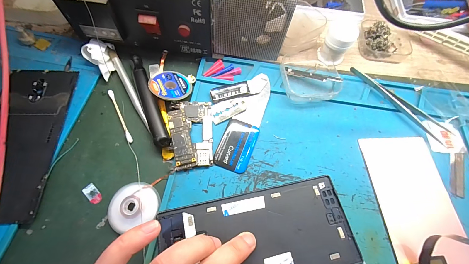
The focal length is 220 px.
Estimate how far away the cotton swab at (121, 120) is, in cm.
23.7
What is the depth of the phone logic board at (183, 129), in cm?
22.9
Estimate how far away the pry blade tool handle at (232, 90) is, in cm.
25.1
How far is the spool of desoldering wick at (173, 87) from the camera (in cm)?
24.6
